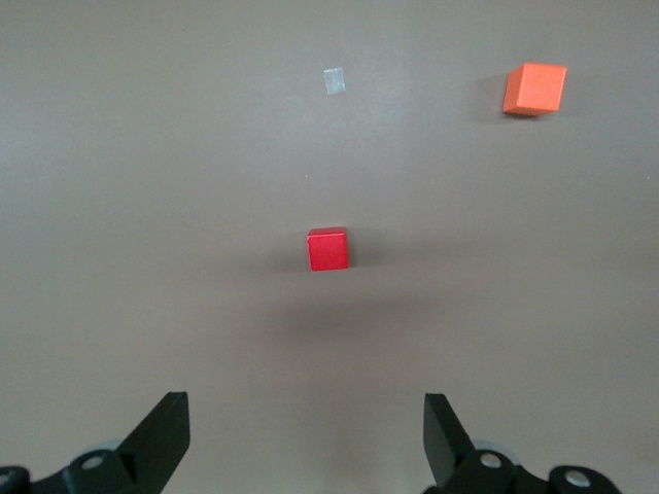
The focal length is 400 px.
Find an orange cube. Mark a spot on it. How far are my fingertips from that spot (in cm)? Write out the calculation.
Where the fingertips would meet: pixel (307, 402), depth ≈ 16.4 cm
Orange cube: pixel (534, 89), depth ≈ 46.4 cm
Ahead = object depth - fingertip depth = 46.4 - 16.4 = 30.0 cm
Right of the fingertips ≈ 24.8 cm
Down from the fingertips ≈ -25.3 cm
Total distance = √(ahead² + right² + down²) = √(30.0² + 24.8² + (-25.3)²) = 46.4 cm
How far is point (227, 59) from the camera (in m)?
0.51
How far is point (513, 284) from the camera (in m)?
0.56
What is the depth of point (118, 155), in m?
0.55
